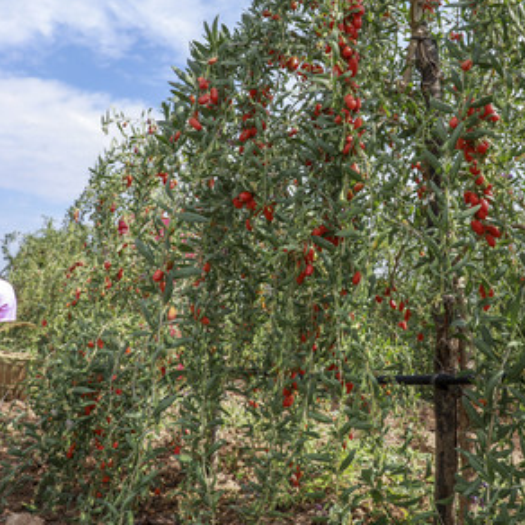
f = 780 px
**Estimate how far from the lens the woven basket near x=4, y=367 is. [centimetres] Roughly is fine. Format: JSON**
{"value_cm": 453}

